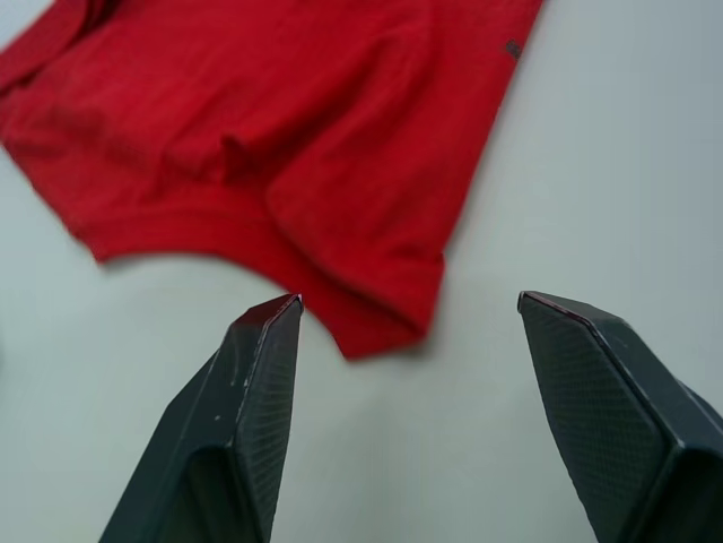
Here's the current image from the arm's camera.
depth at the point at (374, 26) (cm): 19.0
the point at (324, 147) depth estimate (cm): 15.1
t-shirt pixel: (284, 123)
